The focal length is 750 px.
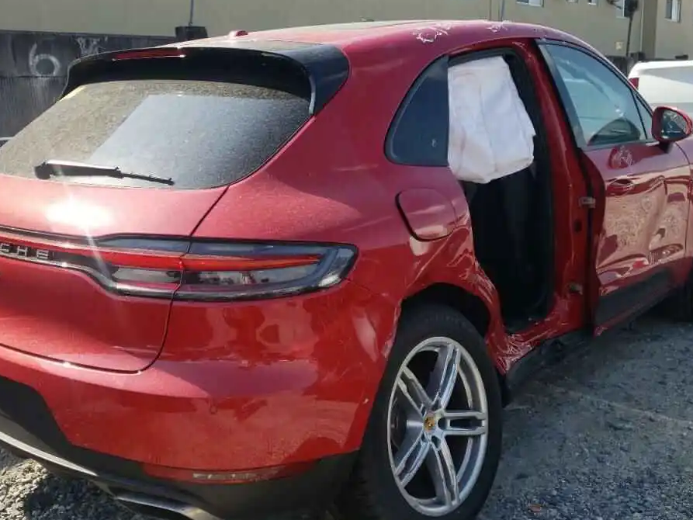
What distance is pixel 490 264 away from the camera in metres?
3.53

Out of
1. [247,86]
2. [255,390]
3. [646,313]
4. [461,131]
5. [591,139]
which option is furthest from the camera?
[646,313]

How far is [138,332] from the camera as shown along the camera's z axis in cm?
198

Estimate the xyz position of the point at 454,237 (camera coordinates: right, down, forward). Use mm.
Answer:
(364, -75, 2534)

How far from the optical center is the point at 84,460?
6.83ft

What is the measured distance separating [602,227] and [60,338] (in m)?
2.38

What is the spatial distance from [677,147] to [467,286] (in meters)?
2.31

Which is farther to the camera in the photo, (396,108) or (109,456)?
(396,108)

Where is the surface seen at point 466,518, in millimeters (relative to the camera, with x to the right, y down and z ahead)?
(414, 898, 2601)

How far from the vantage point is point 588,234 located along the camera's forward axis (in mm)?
3391

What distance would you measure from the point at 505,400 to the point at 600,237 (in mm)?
948

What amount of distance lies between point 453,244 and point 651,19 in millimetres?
27124

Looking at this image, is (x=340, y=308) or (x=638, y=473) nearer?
(x=340, y=308)

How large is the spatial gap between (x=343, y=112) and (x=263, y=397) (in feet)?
2.98

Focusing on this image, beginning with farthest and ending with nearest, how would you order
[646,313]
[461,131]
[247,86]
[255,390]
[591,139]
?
[646,313] > [591,139] > [461,131] > [247,86] > [255,390]

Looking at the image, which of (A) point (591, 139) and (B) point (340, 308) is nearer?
(B) point (340, 308)

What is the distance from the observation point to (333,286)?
204 centimetres

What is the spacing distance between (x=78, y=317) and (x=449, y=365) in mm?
1230

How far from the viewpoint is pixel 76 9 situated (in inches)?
415

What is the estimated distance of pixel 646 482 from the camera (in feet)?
9.76

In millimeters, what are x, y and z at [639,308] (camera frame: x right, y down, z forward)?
(1543, 255, 3966)

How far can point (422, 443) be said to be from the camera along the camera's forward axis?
99.1 inches

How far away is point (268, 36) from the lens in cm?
278
